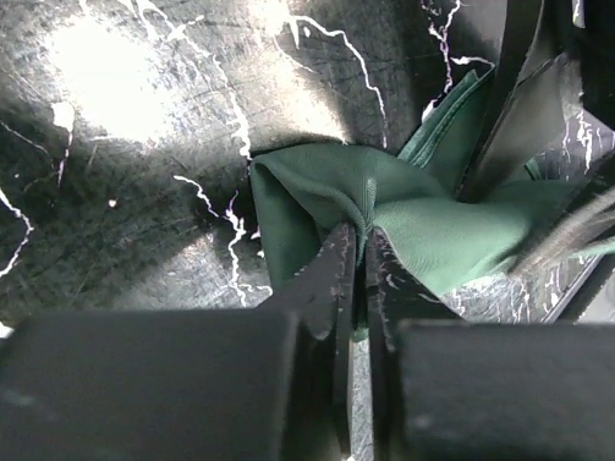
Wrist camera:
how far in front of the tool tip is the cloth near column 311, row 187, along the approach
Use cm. 1.2 cm.
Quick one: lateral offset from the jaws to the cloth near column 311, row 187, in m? Left 0.017 m.
